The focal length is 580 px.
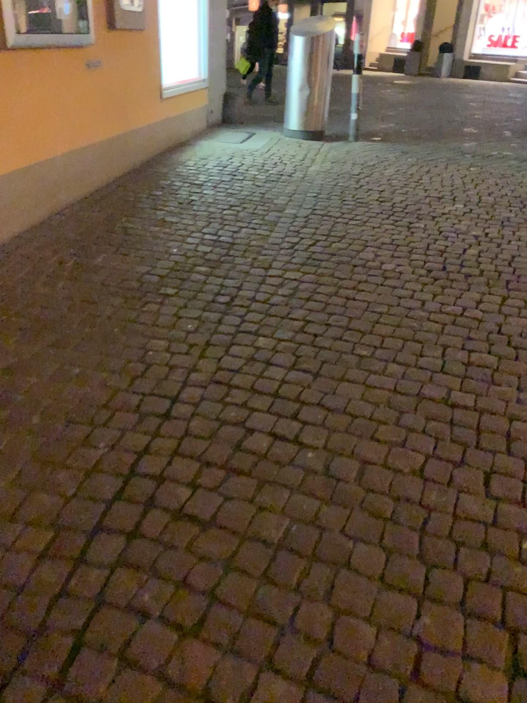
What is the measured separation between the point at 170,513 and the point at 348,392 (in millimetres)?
865

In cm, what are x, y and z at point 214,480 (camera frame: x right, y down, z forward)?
(-15, 43, 182)

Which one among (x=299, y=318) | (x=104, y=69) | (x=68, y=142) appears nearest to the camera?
(x=299, y=318)

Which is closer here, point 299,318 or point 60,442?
point 60,442

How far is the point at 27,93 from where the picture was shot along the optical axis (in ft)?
11.4

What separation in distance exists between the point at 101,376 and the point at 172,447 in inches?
21.1

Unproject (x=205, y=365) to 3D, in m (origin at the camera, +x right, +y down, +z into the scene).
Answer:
(-0.23, 0.09, 2.41)

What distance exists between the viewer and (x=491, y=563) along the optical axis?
60.5 inches

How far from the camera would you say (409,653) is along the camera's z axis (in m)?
1.31

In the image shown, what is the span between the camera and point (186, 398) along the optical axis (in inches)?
87.0

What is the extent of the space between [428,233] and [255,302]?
1.62 metres

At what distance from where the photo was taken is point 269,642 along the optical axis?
1337 mm

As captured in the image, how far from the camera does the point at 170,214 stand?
163 inches

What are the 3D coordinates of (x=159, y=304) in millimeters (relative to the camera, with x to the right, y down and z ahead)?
(-512, -194, 2887)

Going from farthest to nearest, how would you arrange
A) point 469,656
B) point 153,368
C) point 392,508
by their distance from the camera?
1. point 153,368
2. point 392,508
3. point 469,656

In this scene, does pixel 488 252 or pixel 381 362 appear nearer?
pixel 381 362

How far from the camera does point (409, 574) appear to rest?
150cm

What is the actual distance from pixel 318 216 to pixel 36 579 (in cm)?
331

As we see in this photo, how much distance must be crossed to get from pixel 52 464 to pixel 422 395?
1.35 metres

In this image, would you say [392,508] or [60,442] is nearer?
[392,508]

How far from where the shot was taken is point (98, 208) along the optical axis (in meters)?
4.10

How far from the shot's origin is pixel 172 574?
1.51 meters

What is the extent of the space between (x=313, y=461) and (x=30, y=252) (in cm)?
231
